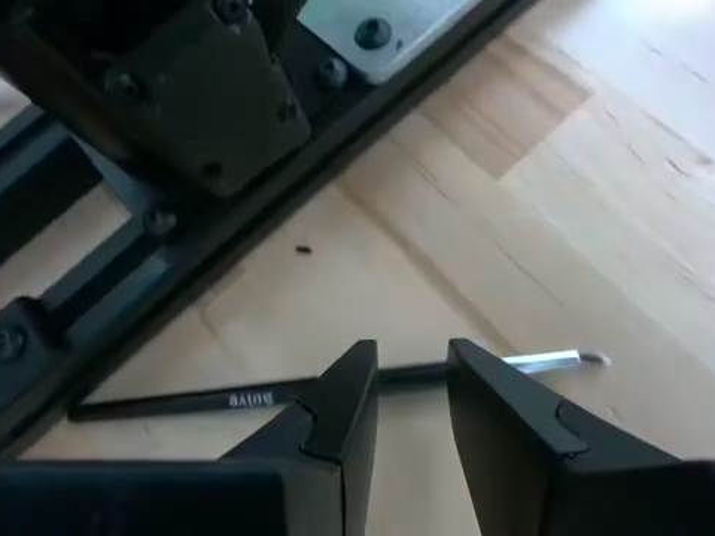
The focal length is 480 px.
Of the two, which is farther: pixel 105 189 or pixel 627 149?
pixel 105 189

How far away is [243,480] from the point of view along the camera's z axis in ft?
0.114

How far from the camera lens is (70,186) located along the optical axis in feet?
0.483

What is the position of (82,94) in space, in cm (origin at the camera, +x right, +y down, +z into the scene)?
(-4.4, -2.8, 7.7)

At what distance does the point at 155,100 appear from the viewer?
8.0cm

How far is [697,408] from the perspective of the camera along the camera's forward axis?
10.8 cm

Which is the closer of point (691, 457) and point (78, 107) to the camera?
point (78, 107)

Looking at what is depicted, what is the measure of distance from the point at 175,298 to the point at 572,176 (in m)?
0.111

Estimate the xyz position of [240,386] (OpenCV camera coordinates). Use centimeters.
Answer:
(-3.1, 3.2, 12.9)

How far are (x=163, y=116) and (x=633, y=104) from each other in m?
0.118

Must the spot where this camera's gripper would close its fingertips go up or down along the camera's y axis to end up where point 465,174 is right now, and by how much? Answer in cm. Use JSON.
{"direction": "up", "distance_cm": 4.6}

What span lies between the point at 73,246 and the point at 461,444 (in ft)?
0.414

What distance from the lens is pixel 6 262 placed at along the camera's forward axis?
151mm

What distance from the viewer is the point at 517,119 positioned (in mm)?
133

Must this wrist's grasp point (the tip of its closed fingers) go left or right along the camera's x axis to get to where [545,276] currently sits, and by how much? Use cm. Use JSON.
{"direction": "right", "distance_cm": 3.5}

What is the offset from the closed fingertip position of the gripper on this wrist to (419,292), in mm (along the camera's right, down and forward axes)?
(4, -14, 18)

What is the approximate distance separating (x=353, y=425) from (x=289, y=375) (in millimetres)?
63

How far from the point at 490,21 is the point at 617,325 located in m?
0.089

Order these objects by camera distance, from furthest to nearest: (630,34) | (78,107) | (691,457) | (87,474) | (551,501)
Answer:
1. (630,34)
2. (691,457)
3. (78,107)
4. (551,501)
5. (87,474)

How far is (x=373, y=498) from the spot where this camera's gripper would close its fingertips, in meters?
0.038

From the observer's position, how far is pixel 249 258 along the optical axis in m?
0.138

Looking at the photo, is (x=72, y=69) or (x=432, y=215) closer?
(x=72, y=69)

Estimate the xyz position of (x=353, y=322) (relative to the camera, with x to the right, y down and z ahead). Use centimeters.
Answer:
(-0.1, 1.4, 12.8)

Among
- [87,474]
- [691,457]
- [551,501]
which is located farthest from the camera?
[691,457]

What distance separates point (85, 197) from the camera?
0.495 ft

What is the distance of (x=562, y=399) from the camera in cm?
7.4

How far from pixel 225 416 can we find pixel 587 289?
10.0 cm
